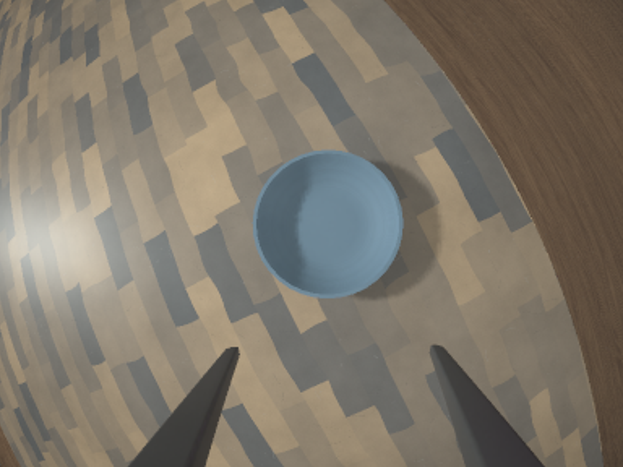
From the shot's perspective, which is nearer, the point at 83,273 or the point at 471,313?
the point at 471,313

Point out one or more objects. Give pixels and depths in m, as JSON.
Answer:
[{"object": "bowl", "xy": [328, 224], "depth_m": 0.264}]

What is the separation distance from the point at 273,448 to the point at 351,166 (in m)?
0.258

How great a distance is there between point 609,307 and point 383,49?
161.9 cm

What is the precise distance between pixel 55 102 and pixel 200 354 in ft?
1.276

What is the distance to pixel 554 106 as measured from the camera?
118.4 cm

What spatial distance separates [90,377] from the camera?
272mm

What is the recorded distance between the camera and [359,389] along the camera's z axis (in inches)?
9.77

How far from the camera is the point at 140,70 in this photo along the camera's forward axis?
312 mm

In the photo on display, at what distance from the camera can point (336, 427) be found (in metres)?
0.245

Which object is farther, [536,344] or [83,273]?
[83,273]

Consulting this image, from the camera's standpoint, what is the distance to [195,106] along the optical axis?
0.970 ft

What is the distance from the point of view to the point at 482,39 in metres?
1.258

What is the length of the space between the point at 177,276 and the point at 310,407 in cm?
16.5

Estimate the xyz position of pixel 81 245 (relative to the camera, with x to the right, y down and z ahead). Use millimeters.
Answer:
(-249, 11, 290)

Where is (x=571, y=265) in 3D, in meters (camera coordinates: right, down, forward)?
(1.138, 0.130, 1.090)

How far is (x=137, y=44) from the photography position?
1.047 ft
